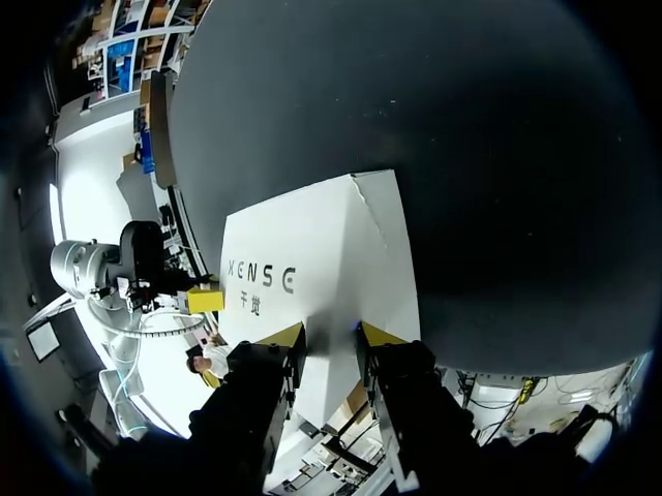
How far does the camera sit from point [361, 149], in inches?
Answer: 5.5 inches.
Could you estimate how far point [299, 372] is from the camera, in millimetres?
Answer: Approximately 87 millimetres.
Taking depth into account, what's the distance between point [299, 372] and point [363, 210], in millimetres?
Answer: I get 84 millimetres.
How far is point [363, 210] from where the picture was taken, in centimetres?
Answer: The depth is 10.7 centimetres.
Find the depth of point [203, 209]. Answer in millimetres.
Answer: Looks like 444 millimetres.
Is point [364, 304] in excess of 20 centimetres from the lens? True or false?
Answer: false
